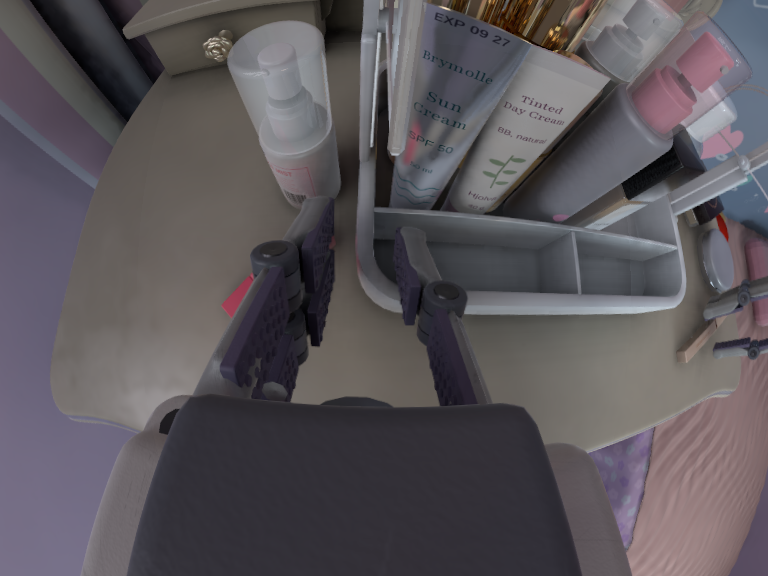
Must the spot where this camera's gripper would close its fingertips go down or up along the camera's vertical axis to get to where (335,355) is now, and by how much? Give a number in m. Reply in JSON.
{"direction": "down", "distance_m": 0.053}

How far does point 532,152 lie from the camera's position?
0.370 ft

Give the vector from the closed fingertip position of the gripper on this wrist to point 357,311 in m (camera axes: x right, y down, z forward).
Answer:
(-0.008, 0.026, 0.066)

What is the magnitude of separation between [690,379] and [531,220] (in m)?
0.28

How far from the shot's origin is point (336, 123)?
222mm

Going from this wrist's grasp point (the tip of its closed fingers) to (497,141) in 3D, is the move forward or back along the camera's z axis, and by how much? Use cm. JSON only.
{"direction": "back", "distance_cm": 2.1}

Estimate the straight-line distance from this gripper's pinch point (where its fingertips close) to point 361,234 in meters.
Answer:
0.03

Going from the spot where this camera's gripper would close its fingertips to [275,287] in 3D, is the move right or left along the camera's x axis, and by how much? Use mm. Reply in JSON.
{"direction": "left", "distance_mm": 20}

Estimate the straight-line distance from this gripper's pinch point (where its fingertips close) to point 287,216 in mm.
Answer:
101

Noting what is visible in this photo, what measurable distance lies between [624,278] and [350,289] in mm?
228

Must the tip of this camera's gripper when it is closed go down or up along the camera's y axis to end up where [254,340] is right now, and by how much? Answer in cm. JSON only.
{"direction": "down", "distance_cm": 2.2}

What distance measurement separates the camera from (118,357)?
0.584 feet

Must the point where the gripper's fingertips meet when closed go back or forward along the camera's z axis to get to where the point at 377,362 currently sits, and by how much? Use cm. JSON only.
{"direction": "forward", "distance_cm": 6.2}

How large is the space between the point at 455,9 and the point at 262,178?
173mm

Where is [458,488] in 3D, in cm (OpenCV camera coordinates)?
(0.5, 1.3, 1.8)

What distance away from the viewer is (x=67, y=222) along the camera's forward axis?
328mm

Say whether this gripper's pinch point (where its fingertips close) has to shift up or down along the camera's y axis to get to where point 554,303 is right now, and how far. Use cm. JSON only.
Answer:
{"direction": "down", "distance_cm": 2.0}

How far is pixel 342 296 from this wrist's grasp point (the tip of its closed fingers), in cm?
7.1

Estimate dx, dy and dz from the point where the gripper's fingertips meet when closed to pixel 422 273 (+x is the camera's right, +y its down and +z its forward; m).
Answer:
(0.022, 0.006, -0.022)

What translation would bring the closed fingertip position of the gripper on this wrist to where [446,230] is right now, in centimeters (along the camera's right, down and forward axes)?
(4.6, -2.3, 5.2)
